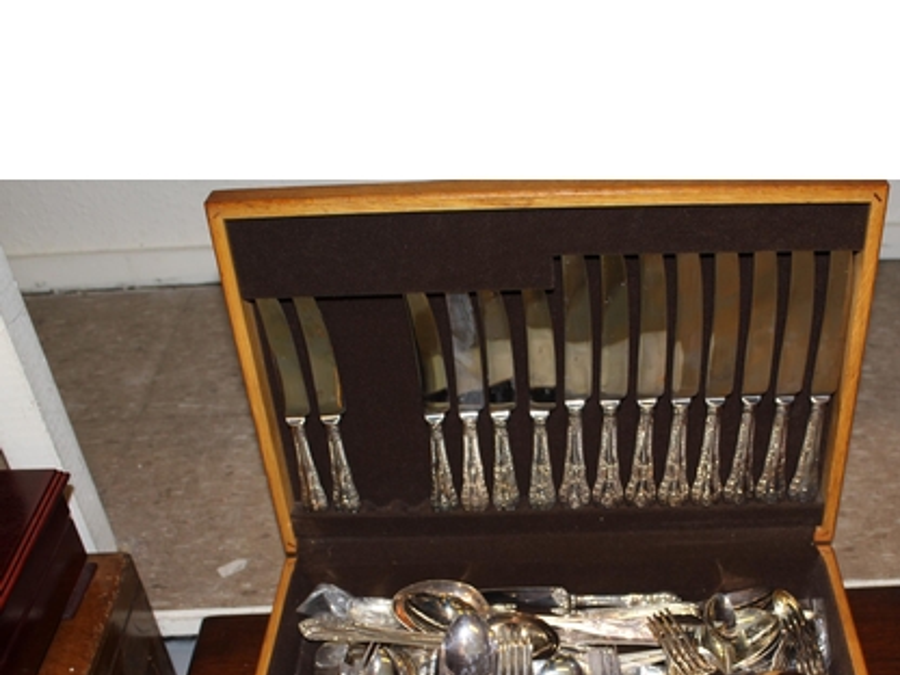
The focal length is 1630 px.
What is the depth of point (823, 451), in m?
1.186
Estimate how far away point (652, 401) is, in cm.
117.3
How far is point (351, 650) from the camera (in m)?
1.168
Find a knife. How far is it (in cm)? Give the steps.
Position in the image: (576, 377)
Endpoints: (574, 507), (576, 256)
Apparent size = √((576 − 574)² + (507 − 256)²) = 251 px
Actual size ≈ 17.7 cm
Distance = focal length × actual size ÷ apparent size = 1630 × 17.7 ÷ 251 = 114.9 cm
